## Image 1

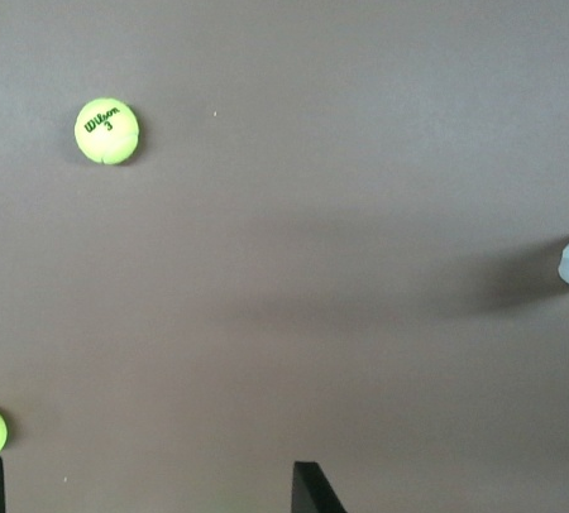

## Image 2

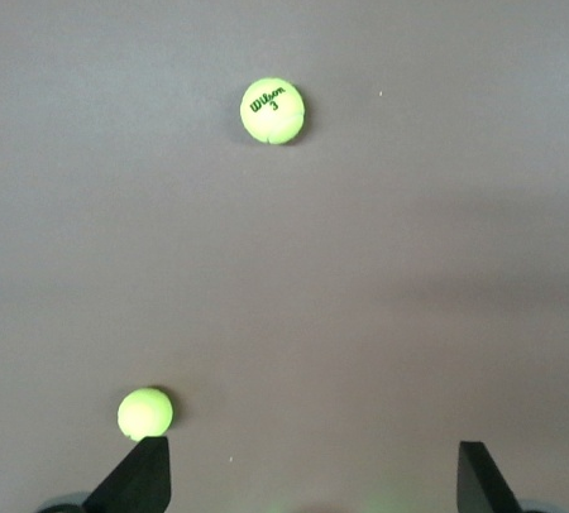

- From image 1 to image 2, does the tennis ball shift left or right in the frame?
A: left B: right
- B
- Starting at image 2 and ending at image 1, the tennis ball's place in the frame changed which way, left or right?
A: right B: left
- B
